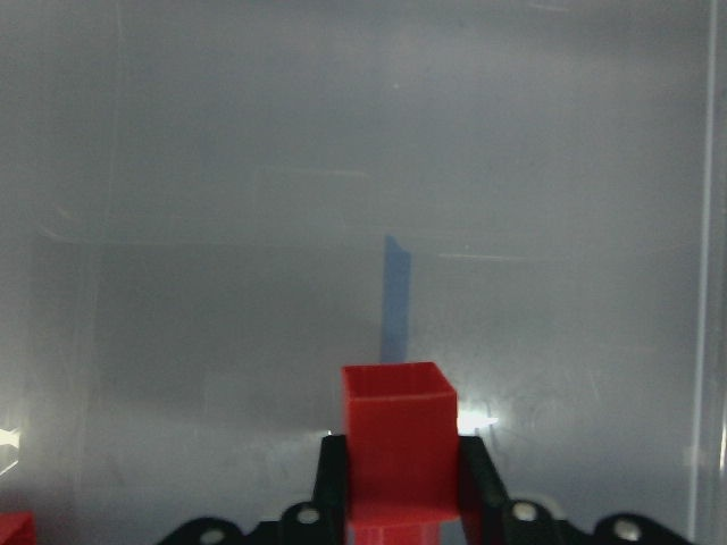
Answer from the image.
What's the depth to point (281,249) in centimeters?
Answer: 18.9cm
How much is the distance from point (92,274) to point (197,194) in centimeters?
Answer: 4.5cm
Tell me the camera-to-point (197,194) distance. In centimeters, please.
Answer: 18.5cm
